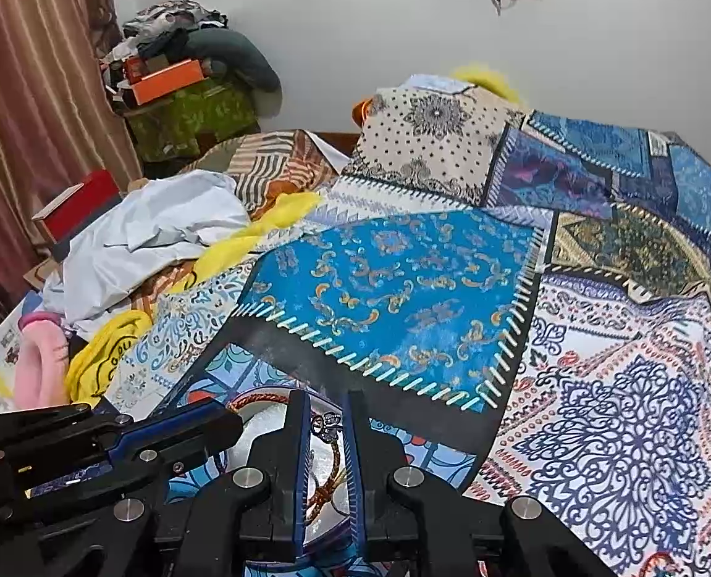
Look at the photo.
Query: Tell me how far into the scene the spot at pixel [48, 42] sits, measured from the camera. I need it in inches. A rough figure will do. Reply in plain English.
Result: The distance from the camera to the spot at pixel [48, 42] is 39 in.
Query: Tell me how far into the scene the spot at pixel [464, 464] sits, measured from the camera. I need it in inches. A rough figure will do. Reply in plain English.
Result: The distance from the camera to the spot at pixel [464, 464] is 8 in.
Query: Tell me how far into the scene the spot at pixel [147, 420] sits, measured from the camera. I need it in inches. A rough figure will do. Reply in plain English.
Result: The distance from the camera to the spot at pixel [147, 420] is 5 in.
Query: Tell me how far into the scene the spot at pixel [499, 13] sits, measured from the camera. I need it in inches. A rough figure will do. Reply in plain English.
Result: The distance from the camera to the spot at pixel [499, 13] is 39 in.
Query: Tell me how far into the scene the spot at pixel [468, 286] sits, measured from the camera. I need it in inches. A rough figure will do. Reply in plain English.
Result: The distance from the camera to the spot at pixel [468, 286] is 11 in.
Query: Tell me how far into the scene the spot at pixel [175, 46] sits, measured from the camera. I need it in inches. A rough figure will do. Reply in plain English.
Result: The distance from the camera to the spot at pixel [175, 46] is 45 in.
